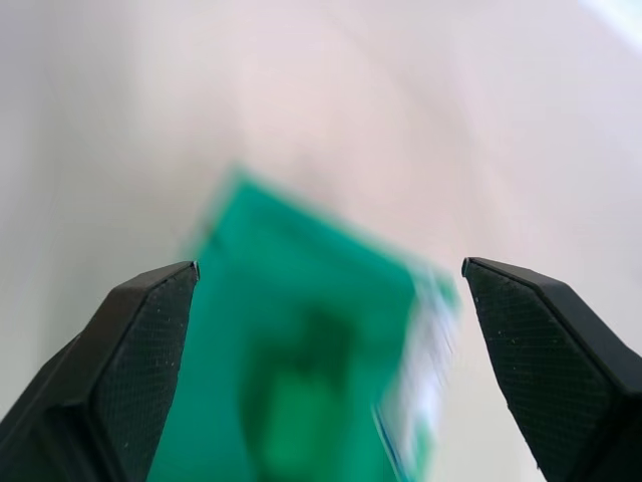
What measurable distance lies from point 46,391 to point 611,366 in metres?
0.084

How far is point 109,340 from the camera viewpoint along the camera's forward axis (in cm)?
6.2

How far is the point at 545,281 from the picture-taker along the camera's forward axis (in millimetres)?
77

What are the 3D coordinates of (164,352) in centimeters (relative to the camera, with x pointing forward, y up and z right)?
(7.9, -2.3, -3.1)

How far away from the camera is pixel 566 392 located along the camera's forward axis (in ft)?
0.211

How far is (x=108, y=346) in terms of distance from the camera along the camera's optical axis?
0.061 meters

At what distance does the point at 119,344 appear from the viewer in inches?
2.44

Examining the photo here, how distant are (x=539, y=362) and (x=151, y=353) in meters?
0.071

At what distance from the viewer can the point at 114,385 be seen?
60 mm

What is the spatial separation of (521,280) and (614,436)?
0.030 metres

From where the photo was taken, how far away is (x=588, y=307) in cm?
7.0

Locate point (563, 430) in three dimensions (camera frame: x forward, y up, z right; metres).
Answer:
(0.065, -0.032, 0.042)

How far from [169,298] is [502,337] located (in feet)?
0.239

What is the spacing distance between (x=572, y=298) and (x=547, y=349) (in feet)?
0.036

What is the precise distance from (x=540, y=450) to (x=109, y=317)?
8.1cm

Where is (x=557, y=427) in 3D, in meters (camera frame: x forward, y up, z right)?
(0.067, -0.032, 0.042)

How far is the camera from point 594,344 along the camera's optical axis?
2.42 inches

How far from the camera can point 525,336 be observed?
76 millimetres
